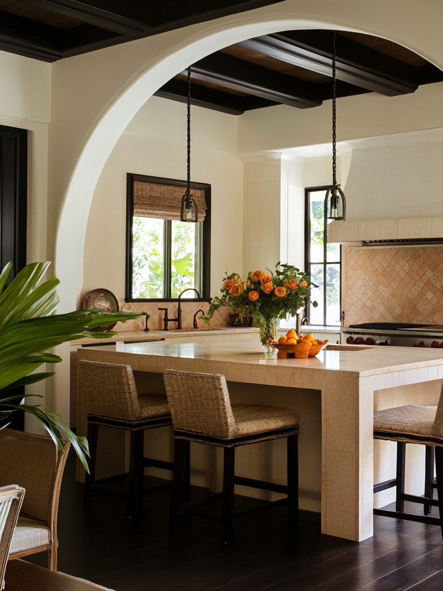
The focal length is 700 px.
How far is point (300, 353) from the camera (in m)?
4.238
